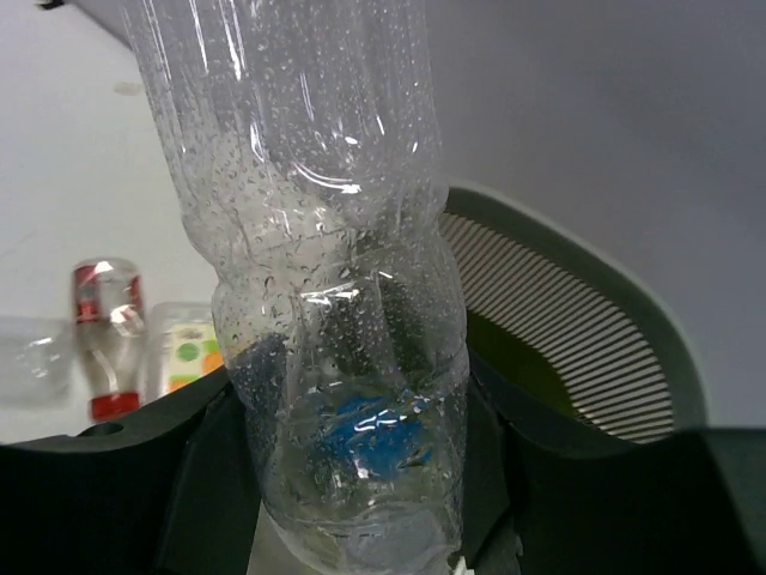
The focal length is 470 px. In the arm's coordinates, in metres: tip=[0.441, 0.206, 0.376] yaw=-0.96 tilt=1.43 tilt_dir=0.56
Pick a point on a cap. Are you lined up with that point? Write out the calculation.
Cap: at (110, 406)
Going straight down, the gripper lands at: (243, 492)
Gap right in the picture: about -0.126 m
Gap up in the picture: about 0.058 m
Picture right, in the arm's axes = (cos(yaw), sin(yaw)) = (cos(-0.96), sin(-0.96)) = (0.574, -0.819)
Picture up, in the arm's axes = (-sin(yaw), cos(yaw)) = (0.819, 0.574)
Move = gap right * picture right + gap up * picture up = -0.126 * (0.574, -0.819) + 0.058 * (0.819, 0.574) = (-0.025, 0.136) m
New position = tip + move = (0.441, 0.206) + (-0.025, 0.136) = (0.416, 0.342) m
Distance to move = sqrt((-0.025)^2 + 0.136^2) = 0.138 m
Lined up (within 0.02 m)? 0.138 >= 0.02, so no
